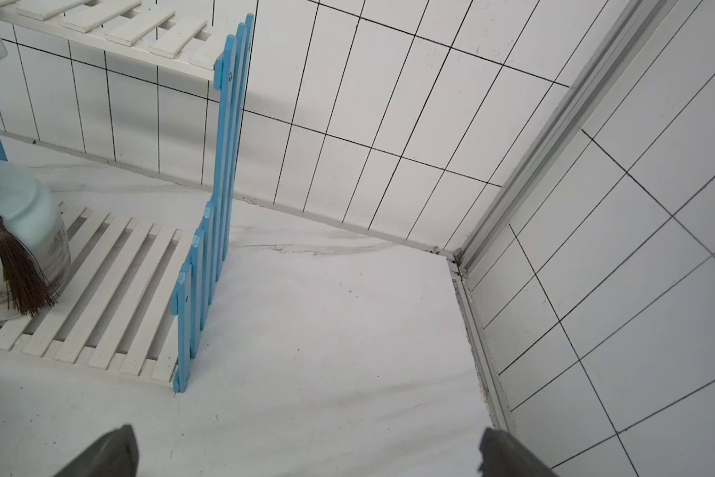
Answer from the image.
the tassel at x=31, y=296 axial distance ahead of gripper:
22 cm.
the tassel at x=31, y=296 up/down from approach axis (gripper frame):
Down by 10 cm.
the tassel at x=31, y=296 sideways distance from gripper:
Left by 26 cm.
